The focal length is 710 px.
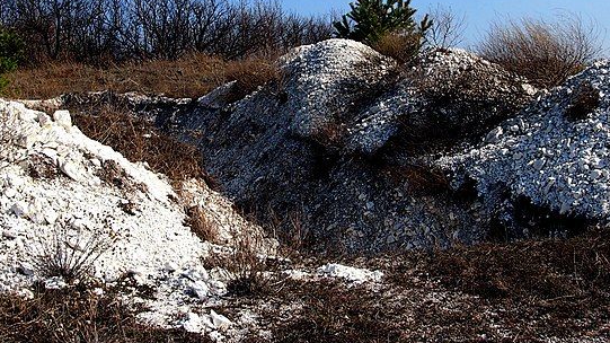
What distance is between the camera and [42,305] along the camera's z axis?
16.5 feet

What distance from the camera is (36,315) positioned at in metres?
4.89

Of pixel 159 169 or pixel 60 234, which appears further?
pixel 159 169

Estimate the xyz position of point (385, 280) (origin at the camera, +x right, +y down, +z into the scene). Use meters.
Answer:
(0.66, 0.90, 5.81)

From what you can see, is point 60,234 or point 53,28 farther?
point 53,28

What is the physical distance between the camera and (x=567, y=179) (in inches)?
291

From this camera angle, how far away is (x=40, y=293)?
17.2 feet

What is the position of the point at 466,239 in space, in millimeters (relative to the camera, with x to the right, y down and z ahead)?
(1756, 745, 7669)

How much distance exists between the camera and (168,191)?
819cm

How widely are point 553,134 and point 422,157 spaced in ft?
5.48

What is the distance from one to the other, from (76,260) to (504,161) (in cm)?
501

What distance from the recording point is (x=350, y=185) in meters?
9.19

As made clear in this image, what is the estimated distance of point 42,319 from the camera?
474 cm

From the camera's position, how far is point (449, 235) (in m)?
7.83

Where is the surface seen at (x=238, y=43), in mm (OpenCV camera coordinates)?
(-2954, -5659, 31553)

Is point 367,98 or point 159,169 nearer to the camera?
point 159,169

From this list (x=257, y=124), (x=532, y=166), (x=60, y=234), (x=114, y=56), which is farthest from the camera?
(x=114, y=56)

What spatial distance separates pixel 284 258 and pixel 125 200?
169 centimetres

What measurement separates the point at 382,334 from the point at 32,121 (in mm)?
4762

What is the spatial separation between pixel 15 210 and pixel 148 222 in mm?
1187

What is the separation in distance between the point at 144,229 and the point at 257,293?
157 centimetres

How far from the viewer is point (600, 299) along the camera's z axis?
5.25 m

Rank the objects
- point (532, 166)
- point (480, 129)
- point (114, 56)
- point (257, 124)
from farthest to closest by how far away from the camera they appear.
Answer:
1. point (114, 56)
2. point (257, 124)
3. point (480, 129)
4. point (532, 166)
